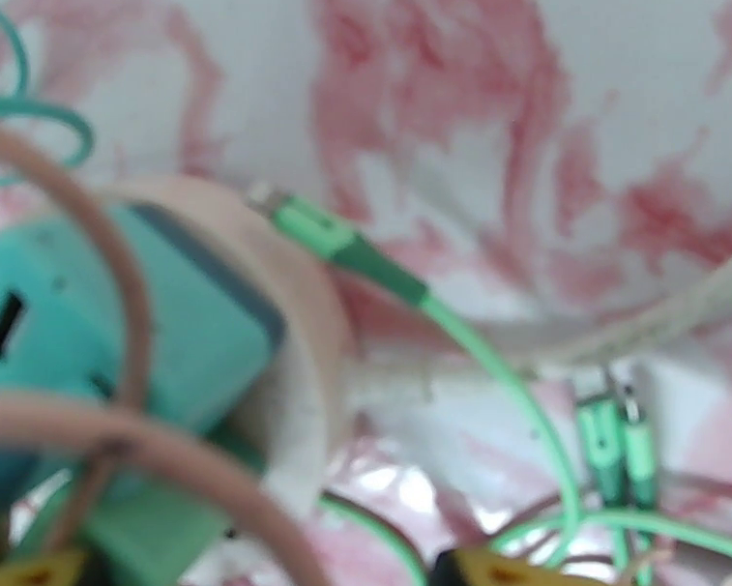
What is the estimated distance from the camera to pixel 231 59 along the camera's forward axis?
0.146 meters

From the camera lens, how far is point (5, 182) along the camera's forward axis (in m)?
0.184

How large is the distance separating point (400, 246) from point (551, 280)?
1.34 inches

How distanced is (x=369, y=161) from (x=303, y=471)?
67 mm

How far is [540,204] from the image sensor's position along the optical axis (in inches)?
5.02

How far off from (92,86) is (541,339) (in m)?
0.136

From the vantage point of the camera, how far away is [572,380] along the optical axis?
0.133 meters

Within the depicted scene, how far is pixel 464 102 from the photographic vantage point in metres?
0.128

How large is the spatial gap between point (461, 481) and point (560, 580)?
0.232 ft

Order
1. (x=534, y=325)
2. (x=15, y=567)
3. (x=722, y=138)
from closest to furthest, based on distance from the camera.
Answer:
(x=15, y=567) → (x=722, y=138) → (x=534, y=325)

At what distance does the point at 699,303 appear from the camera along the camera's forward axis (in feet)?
0.386

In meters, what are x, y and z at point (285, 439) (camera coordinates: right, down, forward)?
(-0.015, 0.029, 0.126)

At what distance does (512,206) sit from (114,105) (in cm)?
10.9

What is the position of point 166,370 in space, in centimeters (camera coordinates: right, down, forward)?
(-2.7, 1.1, 8.6)

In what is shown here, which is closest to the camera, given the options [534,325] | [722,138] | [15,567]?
[15,567]

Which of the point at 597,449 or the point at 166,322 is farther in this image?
the point at 597,449

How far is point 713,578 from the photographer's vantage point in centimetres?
12.4

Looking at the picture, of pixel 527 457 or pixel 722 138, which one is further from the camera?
pixel 527 457

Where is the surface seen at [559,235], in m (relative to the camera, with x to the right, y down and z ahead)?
(0.040, -0.011, 0.128)

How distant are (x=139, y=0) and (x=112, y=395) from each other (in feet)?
0.389

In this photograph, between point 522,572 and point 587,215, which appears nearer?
point 522,572

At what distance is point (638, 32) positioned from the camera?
0.365 feet

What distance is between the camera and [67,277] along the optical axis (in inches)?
3.23
